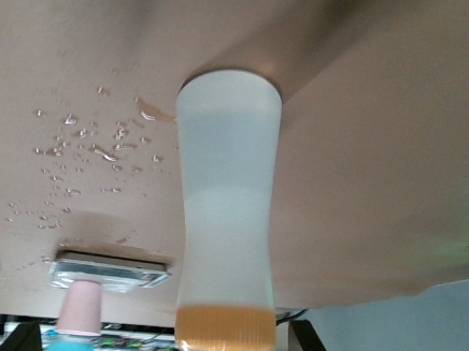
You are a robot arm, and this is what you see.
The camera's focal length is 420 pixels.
Question: up/down in my cam frame to face the bottle at 227,227
Answer: up

Question: Distance from the jaw tips to the bottle at 227,227 along the approach axis? A rough figure will do. Spell it out.
Answer: three inches

Question: For alignment with the bottle at 227,227, is a left correction of the hand required?
Answer: no

